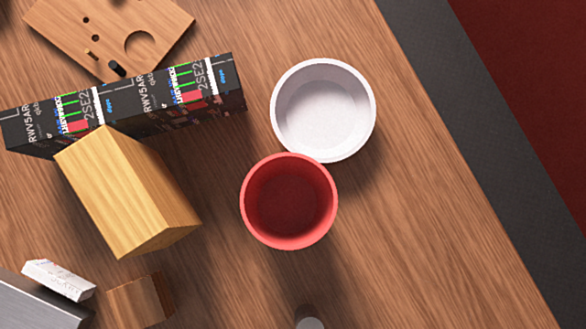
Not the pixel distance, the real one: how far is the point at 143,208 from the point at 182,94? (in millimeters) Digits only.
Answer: 109
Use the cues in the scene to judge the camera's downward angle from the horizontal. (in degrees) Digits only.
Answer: 85
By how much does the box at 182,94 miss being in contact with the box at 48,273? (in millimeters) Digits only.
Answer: 88
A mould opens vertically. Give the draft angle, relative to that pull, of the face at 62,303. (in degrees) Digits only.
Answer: 0
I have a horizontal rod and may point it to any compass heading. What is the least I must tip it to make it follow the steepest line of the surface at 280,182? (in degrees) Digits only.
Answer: 0
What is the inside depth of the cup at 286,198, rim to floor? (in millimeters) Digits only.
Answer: 105
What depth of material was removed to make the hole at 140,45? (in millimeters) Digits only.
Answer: 5
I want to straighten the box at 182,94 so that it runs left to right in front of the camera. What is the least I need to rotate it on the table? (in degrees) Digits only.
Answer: 15
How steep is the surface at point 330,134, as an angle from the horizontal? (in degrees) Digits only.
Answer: 0
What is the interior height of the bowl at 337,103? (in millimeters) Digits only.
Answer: 22
